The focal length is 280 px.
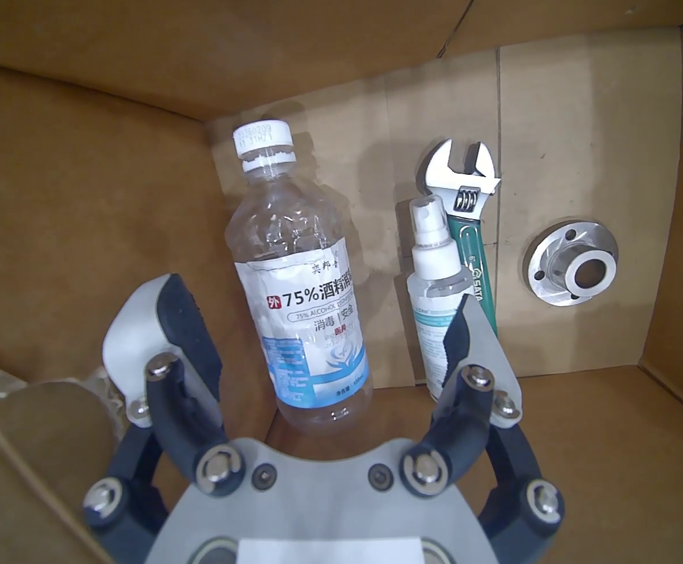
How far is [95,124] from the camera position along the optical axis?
0.10 m

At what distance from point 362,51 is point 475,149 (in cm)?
8.5

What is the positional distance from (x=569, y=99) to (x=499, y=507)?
0.21m

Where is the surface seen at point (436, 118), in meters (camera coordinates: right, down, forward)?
(0.057, -0.097, 0.163)

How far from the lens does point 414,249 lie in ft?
0.57

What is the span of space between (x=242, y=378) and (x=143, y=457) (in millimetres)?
117

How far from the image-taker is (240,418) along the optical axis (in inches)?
6.95

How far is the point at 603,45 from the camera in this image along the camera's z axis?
141 mm

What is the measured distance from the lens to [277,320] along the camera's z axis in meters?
0.15

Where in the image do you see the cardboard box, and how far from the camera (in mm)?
(82, 178), 98 mm

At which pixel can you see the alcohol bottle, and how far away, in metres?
(290, 246), 0.135 metres

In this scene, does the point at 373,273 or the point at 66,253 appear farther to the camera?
the point at 373,273

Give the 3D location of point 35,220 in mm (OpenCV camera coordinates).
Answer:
(-103, -21, 81)

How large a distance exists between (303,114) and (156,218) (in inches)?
4.23

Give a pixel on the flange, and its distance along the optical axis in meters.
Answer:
(570, 262), 0.171 meters

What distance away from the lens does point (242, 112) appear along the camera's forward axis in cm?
17.3

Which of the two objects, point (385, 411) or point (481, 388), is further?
point (385, 411)

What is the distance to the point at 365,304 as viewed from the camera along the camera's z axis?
0.21 meters

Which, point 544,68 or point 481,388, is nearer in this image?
point 481,388

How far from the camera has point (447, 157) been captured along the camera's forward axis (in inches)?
6.51

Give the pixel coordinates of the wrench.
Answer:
[462, 183]

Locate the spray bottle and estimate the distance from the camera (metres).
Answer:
(436,283), 0.172 metres
